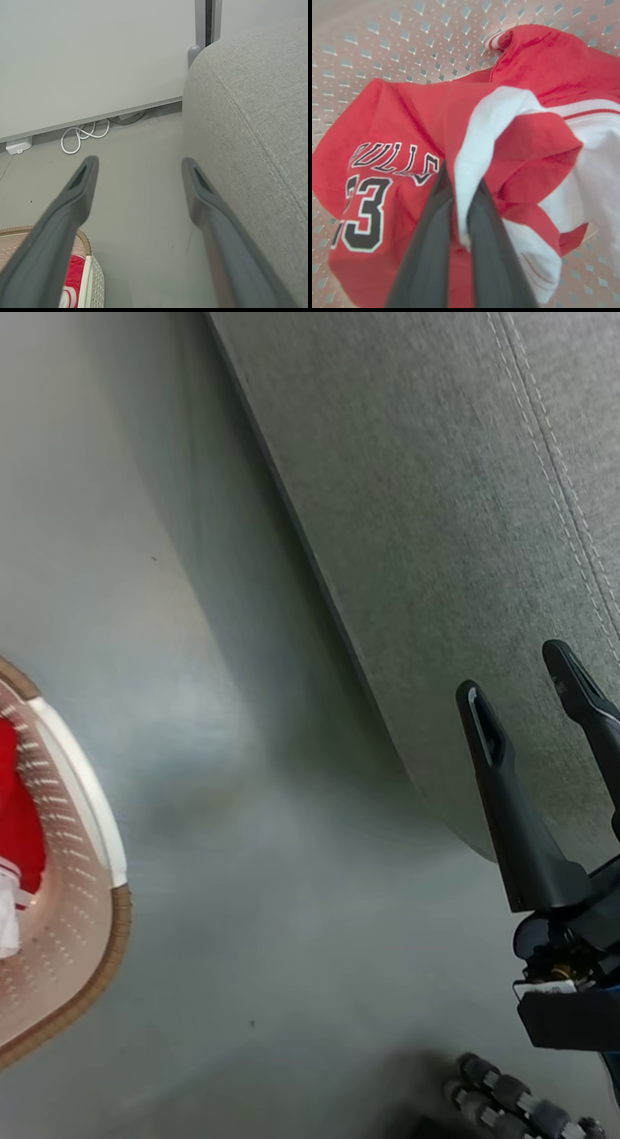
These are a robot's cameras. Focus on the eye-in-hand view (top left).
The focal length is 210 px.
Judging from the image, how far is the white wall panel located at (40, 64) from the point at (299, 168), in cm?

approx. 67.6 centimetres

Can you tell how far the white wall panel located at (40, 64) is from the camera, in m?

approx. 0.589 metres

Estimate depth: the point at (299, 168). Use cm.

approx. 16.5 centimetres

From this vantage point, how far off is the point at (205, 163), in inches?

approx. 11.7 inches

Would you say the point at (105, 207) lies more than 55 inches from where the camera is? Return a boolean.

false

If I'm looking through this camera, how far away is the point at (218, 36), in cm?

approx. 62.0 centimetres

